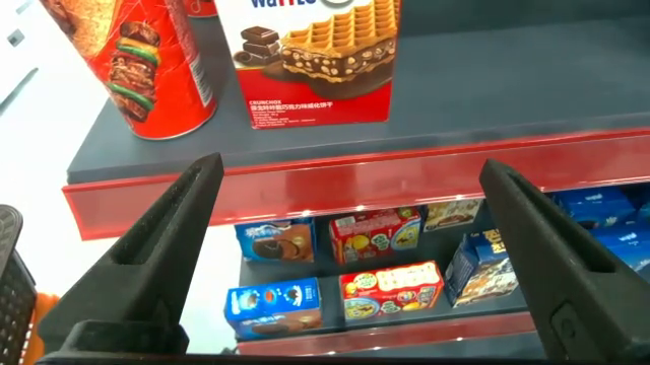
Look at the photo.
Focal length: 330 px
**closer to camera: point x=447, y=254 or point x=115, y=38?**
Point x=115, y=38.

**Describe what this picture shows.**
A robot gripper's two dark fingers reach toward dark shelves with red edges, which hold snack boxes and red cans.

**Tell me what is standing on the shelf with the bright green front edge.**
No shelf here has a bright green front edge; the visible shelf edges are red.

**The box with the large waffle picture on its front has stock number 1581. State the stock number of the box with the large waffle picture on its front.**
The stock number of that box is 1581.

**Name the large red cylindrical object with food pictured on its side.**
A snack can

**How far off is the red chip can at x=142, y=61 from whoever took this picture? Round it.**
19 centimetres.

